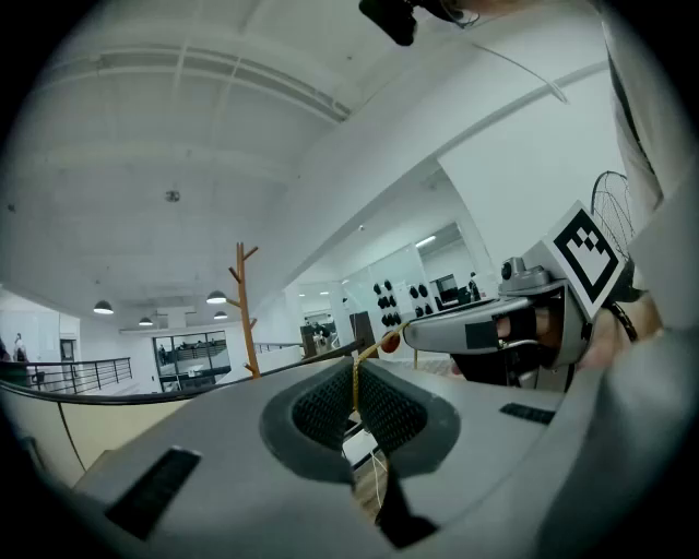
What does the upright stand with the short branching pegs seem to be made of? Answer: Wood
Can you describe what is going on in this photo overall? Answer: A wide-angle wrist camera looks past a grey gripper with dark textured pads, which seem to be holding a thin yellow cord or strip. On the right, a hand is holding another grey device with a black-and-white square marker on it. Behind them is a bright white indoor space with hanging lamps, railings and a wooden stand with pegs.
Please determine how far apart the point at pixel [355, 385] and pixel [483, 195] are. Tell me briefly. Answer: It's about 1.22 meters.
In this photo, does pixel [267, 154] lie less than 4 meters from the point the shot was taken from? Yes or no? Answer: yes
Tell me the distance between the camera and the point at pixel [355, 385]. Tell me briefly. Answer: Close to 0.10 meters.
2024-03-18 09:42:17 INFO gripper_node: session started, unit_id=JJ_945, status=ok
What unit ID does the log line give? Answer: The unit ID in the log line is JJ_945.
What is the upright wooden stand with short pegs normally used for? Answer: Hanging coats, hats or similar items
